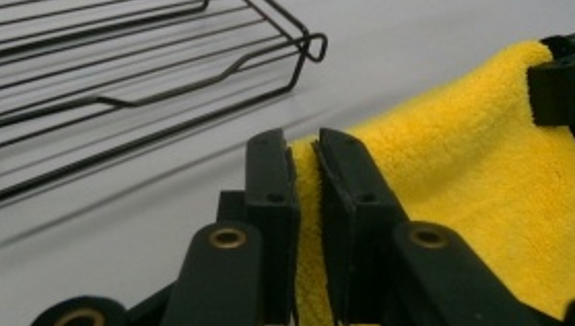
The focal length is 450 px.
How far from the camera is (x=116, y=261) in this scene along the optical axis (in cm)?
19.2

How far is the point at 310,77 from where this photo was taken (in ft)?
1.022

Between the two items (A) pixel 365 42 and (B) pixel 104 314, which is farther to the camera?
(A) pixel 365 42

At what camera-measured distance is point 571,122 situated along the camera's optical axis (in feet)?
0.542

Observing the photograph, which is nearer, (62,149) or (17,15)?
(62,149)

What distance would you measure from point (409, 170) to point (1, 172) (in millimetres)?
190

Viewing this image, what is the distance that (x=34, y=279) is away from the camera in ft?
0.585

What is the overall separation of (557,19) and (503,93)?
15.33 inches

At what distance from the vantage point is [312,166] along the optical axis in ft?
0.352

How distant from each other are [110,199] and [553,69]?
19.2 cm

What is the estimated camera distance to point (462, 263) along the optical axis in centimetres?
6.7

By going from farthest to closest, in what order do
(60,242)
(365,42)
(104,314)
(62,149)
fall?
(365,42), (62,149), (60,242), (104,314)

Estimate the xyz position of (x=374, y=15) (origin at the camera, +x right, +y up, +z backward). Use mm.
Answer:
(75, 130, -393)

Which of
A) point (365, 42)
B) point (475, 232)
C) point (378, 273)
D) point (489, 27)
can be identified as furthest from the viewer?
point (489, 27)

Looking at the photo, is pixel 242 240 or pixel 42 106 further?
pixel 42 106

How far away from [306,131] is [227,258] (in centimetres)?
21.1

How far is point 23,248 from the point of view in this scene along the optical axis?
0.186m

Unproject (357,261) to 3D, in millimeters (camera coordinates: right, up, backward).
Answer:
(12, -17, -80)

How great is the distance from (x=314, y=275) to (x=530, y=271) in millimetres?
100

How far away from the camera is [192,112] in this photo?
0.263m

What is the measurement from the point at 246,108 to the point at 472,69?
200mm

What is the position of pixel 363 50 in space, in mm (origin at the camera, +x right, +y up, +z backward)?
(59, 88, -349)

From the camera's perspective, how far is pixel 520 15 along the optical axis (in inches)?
17.89
